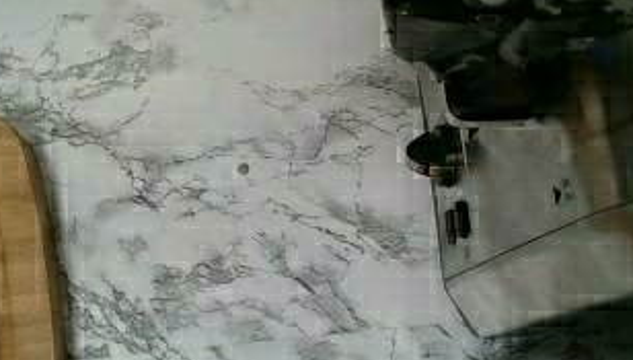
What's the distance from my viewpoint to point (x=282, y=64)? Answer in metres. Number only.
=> 0.342
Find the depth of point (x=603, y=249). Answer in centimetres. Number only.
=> 17.5
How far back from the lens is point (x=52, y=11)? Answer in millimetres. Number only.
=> 341
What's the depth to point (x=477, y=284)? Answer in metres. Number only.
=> 0.254
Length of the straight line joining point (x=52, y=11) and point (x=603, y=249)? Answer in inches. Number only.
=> 11.6
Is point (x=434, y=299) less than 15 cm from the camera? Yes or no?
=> No
